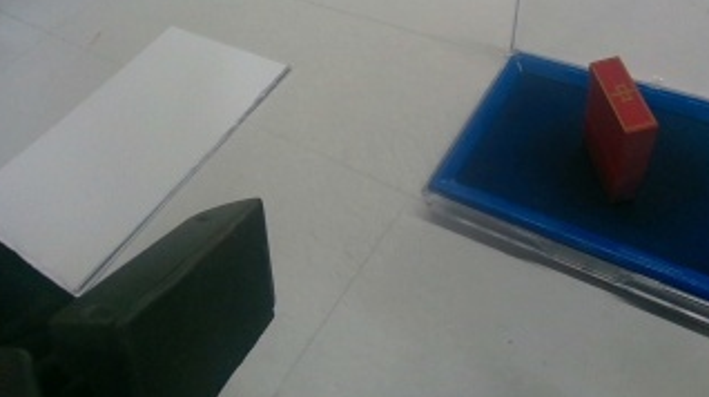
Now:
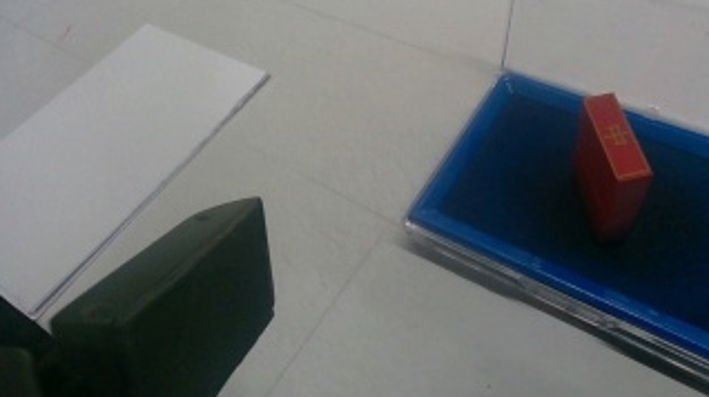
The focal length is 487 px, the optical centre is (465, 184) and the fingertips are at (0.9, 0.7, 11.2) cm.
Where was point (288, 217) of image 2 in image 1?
[312, 195]
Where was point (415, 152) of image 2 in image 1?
[432, 131]
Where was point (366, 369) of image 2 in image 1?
[392, 330]
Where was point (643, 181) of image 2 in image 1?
[650, 134]
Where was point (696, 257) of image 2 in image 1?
[704, 212]
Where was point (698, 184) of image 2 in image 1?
[703, 145]
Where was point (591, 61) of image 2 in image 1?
[597, 41]
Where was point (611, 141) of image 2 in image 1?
[618, 98]
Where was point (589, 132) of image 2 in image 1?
[597, 94]
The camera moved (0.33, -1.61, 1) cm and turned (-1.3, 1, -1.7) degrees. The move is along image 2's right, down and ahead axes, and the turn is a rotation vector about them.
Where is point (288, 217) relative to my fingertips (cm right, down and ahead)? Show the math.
Match in image 1: (312, 195)
Lens distortion: small
Without the rotation = (312, 195) rotated by (1.3, -1, 1.7) degrees = (303, 179)
Parallax in y = 179 - 217 = -38 px
Pixels from centre = 179 - 184 = -5 px
Depth = (focal length * move down - pixels from centre * move ahead) / parallax = (487 * (-1.61) - (-5) * 1) / (-38) = (-784.07 - (-5)) / (-38) = -779.07 / (-38) = 20.5 cm
Right of the camera = (x - centre x) * depth / focal length = (288 - 465) * 20.5 / 487 = -7.5 cm
Down from the camera = (y - centre y) * depth / focal length = (217 - 184) * 20.5 / 487 = 1.4 cm
From the fingertips = (right, down, depth) - fingertips = (-7.5, 1.4, 20.5) - (0.9, 0.7, 11.2) = (-8.4, 0.7, 9.3) cm
Between the fingers? no
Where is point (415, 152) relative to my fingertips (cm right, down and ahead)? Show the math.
Match in image 1: (432, 131)
Lens distortion: small
Without the rotation = (432, 131) rotated by (1.3, -1, 1.7) degrees = (425, 119)
Parallax in y = 119 - 152 = -33 px
Pixels from centre = 119 - 184 = -65 px
Depth = (focal length * move down - pixels from centre * move ahead) / parallax = (487 * (-1.61) - (-65) * 1) / (-33) = (-784.07 - (-65)) / (-33) = -719.07 / (-33) = 21.8 cm
Right of the camera = (x - centre x) * depth / focal length = (415 - 465) * 21.8 / 487 = -2.2 cm
Down from the camera = (y - centre y) * depth / focal length = (152 - 184) * 21.8 / 487 = -1.4 cm
From the fingertips = (right, down, depth) - fingertips = (-2.2, -1.4, 21.8) - (0.9, 0.7, 11.2) = (-3.1, -2.1, 10.6) cm
Between the fingers? no
